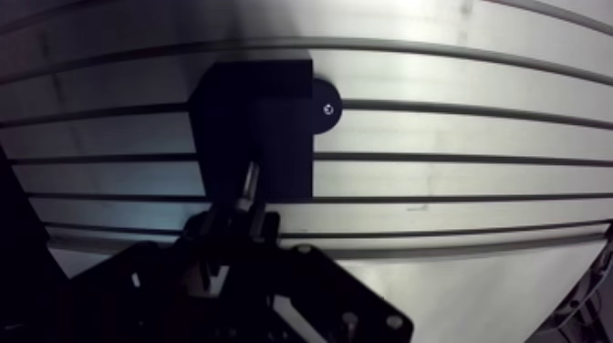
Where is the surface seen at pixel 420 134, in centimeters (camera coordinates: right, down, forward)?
(10.0, -3.9, 28.5)

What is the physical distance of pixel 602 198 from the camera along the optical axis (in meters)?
0.331

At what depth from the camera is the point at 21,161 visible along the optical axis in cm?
30.9

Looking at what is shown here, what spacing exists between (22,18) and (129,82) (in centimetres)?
13.1

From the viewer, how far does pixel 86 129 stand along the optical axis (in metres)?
0.281

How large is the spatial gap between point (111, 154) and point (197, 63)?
136 millimetres

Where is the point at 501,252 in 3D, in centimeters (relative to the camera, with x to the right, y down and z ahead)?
(24.2, 8.7, 37.1)

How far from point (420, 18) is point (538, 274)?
39.7 cm

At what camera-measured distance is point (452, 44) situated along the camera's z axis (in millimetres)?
233

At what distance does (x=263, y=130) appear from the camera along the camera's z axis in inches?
8.07

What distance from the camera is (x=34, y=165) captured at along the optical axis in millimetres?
307

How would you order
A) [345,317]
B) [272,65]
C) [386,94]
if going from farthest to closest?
[386,94]
[272,65]
[345,317]

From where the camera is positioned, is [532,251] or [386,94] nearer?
[386,94]

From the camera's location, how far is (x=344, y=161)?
30.4 centimetres

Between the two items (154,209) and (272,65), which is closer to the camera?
(272,65)

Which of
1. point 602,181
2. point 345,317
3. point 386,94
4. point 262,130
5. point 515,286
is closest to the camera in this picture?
point 345,317

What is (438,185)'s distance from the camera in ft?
1.047

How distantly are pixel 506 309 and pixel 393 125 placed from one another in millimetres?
393

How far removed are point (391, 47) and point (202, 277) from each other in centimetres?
20.8

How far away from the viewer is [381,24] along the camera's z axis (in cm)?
22.8

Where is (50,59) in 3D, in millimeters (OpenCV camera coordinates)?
(-222, -107, 235)

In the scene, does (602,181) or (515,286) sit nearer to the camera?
(602,181)

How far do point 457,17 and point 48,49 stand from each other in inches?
13.22
